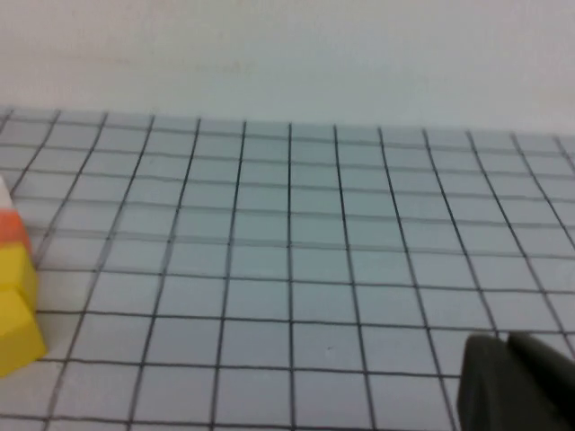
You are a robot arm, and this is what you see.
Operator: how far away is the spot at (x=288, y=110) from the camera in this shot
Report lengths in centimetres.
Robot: ~60.0 cm
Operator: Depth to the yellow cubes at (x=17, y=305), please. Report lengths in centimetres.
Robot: ~34.9 cm
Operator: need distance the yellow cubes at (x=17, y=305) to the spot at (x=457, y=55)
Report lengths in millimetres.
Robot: ~464 mm
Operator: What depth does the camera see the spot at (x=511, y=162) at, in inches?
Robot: ~23.1 in
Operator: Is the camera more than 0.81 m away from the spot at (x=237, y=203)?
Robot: Nope
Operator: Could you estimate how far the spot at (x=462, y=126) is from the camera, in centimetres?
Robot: ~61.9 cm
